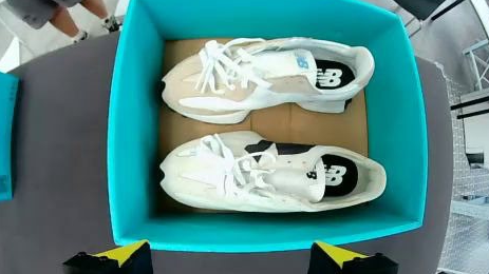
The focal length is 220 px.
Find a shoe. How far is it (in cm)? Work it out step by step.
Pixel: (231, 171)
Edge pixels: (271, 212), (275, 144)
Size in the image = sqrt((275 - 271)^2 + (212 - 144)^2) = 68 px
Physical size ≈ 8.0 cm
Depth = focal length * physical size / size in the image = 220 * 8.0 / 68 = 25.9 cm
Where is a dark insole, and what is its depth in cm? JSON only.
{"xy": [339, 169], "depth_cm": 28.9}
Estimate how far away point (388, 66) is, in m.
0.254
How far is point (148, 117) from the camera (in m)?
0.283
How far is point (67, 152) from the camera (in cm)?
33.6
